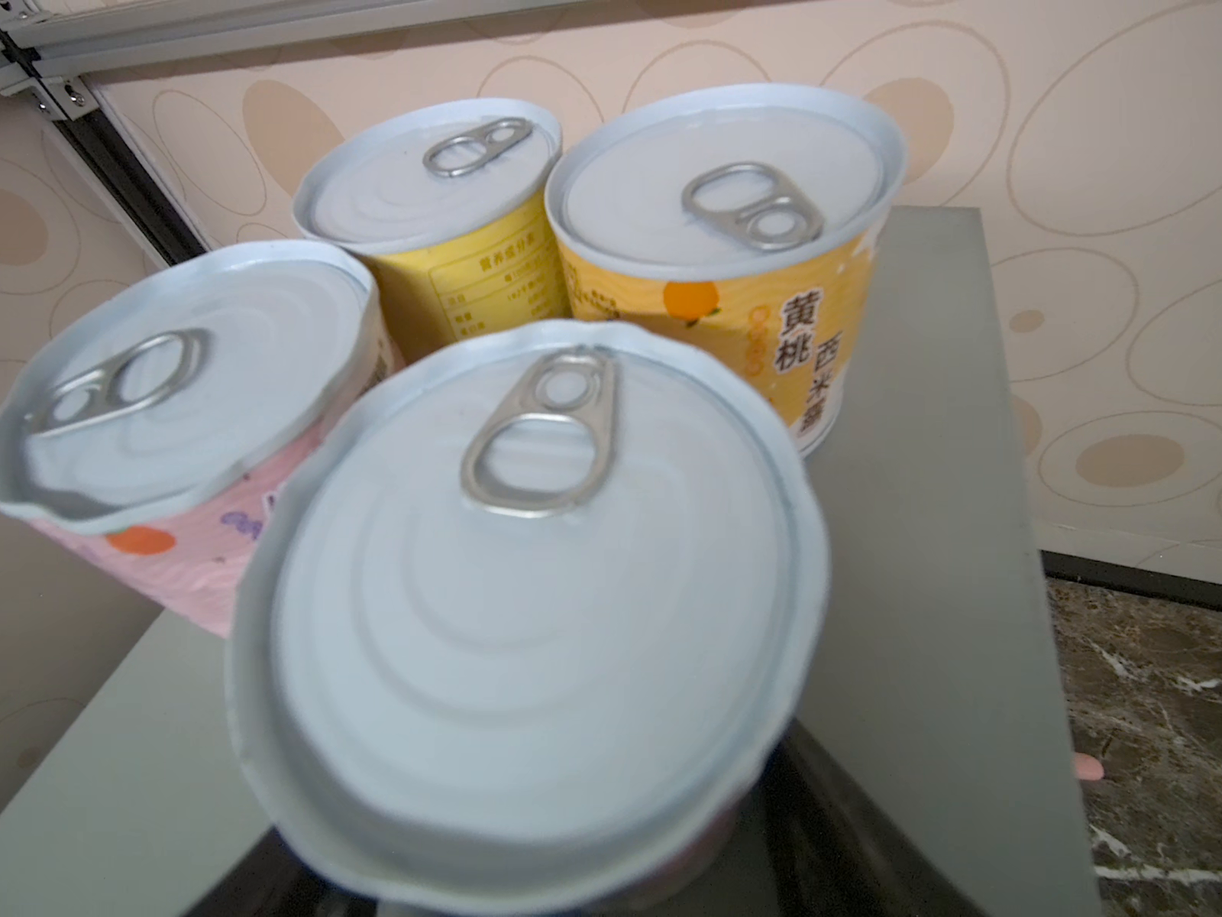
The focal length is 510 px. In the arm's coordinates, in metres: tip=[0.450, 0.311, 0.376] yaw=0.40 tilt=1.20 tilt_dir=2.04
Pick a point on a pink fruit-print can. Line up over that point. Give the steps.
Pink fruit-print can: at (156, 425)
Where the gripper would land: (574, 747)
Error right in the picture: about -0.069 m
Error up in the picture: about 0.042 m
Picture right, in the arm's axes = (cos(yaw), sin(yaw)) = (cos(0.40), sin(0.40)) = (0.921, 0.389)
Picture up, in the arm's axes = (-sin(yaw), cos(yaw)) = (-0.389, 0.921)
Move = error right * picture right + error up * picture up = -0.069 * (0.921, 0.389) + 0.042 * (-0.389, 0.921) = (-0.080, 0.012) m
Goal = tip + move = (0.450, 0.311) + (-0.080, 0.012) = (0.370, 0.323) m
Length of the move = sqrt((-0.080)^2 + 0.012^2) = 0.081 m
Lined up to begin with (within 0.02 m)? 0.081 >= 0.02, so no
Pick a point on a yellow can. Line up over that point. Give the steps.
Yellow can: at (716, 208)
Where the gripper would land: (574, 747)
Error right in the picture: about 0.040 m
Error up in the picture: about 0.083 m
Picture right, in the arm's axes = (cos(yaw), sin(yaw)) = (cos(0.40), sin(0.40)) = (0.921, 0.389)
Picture up, in the arm's axes = (-sin(yaw), cos(yaw)) = (-0.389, 0.921)
Move = error right * picture right + error up * picture up = 0.040 * (0.921, 0.389) + 0.083 * (-0.389, 0.921) = (0.005, 0.092) m
Goal = tip + move = (0.450, 0.311) + (0.005, 0.092) = (0.455, 0.403) m
Length of the move = sqrt(0.005^2 + 0.092^2) = 0.092 m
Lined up to begin with (within 0.02 m)? 0.092 >= 0.02, so no
